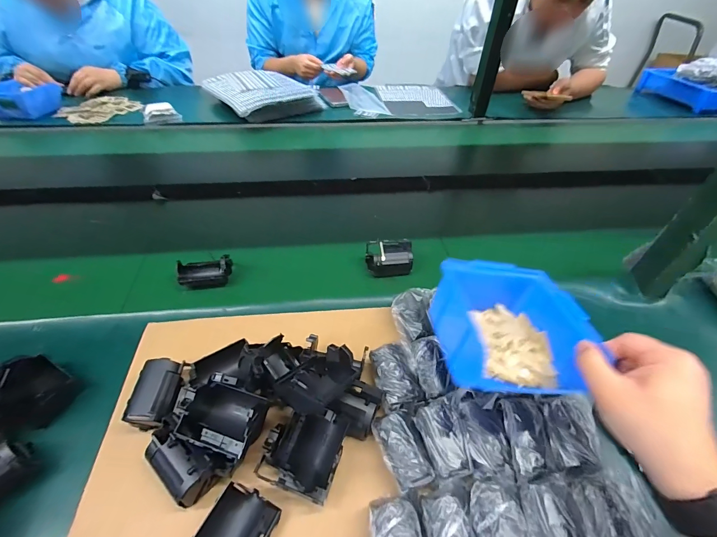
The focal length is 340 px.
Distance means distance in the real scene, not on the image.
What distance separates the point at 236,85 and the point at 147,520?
3.383 feet

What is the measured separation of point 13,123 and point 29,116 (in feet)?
0.203

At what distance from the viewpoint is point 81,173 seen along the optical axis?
1323mm

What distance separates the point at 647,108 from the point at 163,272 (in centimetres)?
170.9

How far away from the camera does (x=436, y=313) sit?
355 millimetres

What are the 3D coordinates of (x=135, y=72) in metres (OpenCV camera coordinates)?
(-0.743, -0.651, 1.124)

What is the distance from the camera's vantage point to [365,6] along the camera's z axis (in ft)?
4.216

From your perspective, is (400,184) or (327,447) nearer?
(327,447)

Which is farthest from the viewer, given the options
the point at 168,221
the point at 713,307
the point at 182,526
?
the point at 168,221

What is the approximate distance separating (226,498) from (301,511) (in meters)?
0.070

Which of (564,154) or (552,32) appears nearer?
(552,32)

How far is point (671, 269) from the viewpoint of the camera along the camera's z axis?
46.8 centimetres

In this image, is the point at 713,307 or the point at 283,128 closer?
the point at 713,307

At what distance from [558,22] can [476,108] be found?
1.349 ft

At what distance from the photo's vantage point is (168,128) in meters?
0.888

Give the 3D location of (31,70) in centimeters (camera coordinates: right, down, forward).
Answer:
(-95.5, -57.8, 98.5)

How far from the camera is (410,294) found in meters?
0.440

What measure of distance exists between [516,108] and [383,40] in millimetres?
1568

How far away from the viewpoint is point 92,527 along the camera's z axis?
299mm

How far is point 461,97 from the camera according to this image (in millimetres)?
1260

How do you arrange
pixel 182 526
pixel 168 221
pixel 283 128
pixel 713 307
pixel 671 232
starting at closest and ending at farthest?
pixel 182 526
pixel 671 232
pixel 713 307
pixel 168 221
pixel 283 128

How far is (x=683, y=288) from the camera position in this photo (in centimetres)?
54.6

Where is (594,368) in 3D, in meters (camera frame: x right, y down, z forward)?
(0.191, 0.082, 0.274)
